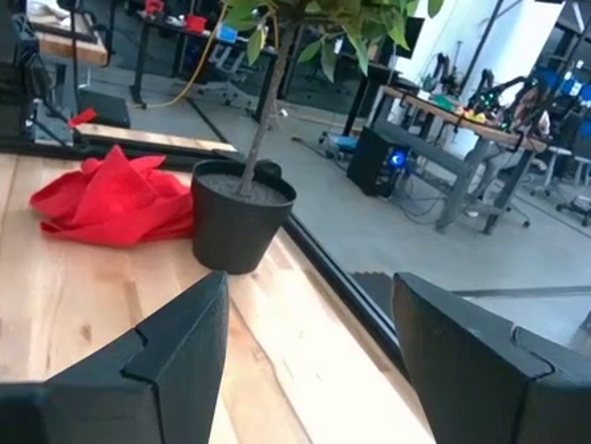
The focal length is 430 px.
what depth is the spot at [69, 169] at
58.6 centimetres.
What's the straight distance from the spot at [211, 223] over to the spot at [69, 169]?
27.4 centimetres.
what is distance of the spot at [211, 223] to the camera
45.0 centimetres.
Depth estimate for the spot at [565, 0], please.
416.7 centimetres.
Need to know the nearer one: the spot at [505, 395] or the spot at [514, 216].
The spot at [505, 395].
